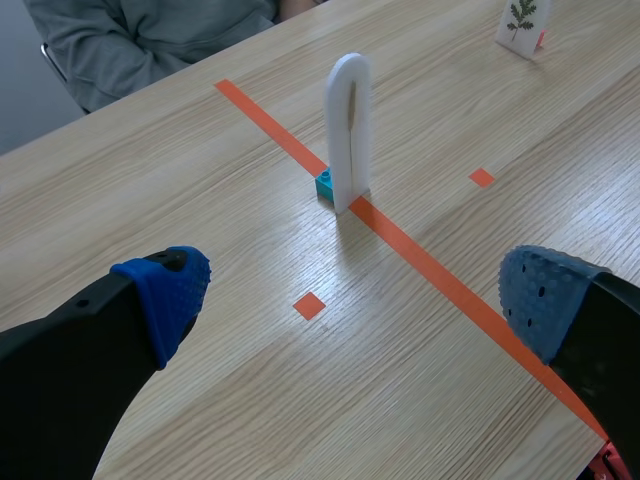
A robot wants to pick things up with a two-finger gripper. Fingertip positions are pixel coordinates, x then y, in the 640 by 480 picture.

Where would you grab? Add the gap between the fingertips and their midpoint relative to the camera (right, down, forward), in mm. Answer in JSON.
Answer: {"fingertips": [[294, 119], [396, 79]], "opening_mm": 85, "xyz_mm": [17, -110, 287]}

